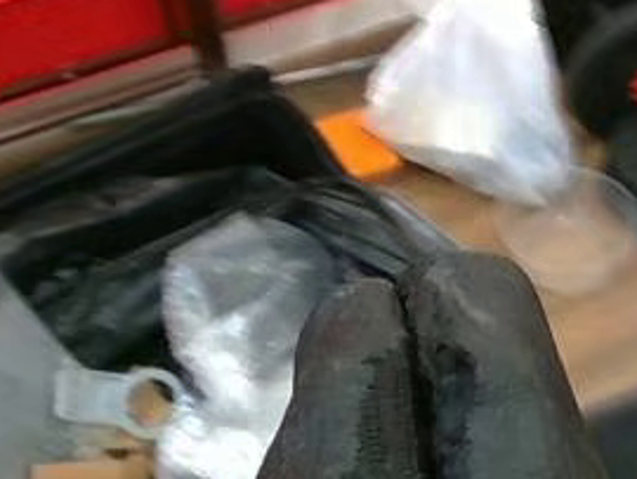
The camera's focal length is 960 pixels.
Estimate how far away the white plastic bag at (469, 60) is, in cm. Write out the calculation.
Actual span ≈ 22.0 cm
Edges: (375, 72), (549, 51)
Span in the image = sqrt((549 - 375)^2 + (72 - 51)^2) = 175 px
Depth = focal length * actual span / span in the image = 960 * 22.0 / 175 = 120.7 cm
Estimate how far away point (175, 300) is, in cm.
83.0
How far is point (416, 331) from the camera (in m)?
0.085
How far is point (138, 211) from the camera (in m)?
0.890
